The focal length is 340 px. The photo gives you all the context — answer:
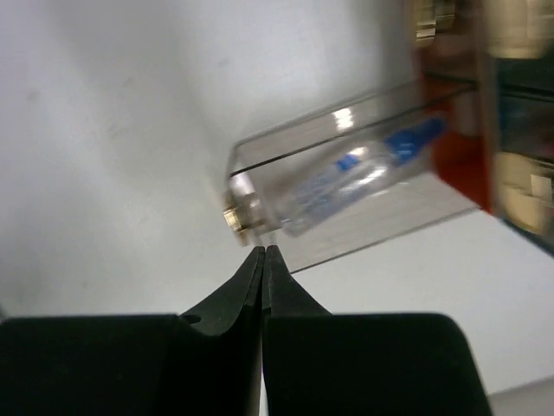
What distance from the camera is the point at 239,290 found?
0.095 meters

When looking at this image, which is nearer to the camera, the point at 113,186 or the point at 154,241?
the point at 113,186

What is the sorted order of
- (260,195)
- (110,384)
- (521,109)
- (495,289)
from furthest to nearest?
(495,289) > (260,195) > (521,109) > (110,384)

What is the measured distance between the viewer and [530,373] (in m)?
0.400

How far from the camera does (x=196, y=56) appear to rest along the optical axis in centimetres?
21.7

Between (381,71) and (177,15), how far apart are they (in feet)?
0.448

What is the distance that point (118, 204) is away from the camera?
0.832 feet

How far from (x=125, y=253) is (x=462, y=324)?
0.333 meters

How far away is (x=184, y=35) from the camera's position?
211 millimetres

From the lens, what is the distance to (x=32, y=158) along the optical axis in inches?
9.16

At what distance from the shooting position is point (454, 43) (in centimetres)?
18.4

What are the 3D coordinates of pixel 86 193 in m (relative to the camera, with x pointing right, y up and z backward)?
(-0.140, 0.012, -0.247)

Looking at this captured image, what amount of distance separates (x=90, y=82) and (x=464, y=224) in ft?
1.013

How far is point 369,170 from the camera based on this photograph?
0.869ft

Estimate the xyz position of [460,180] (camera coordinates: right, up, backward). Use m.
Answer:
(0.127, 0.021, -0.239)

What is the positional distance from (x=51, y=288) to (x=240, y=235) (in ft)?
0.531

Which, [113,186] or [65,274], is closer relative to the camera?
[113,186]
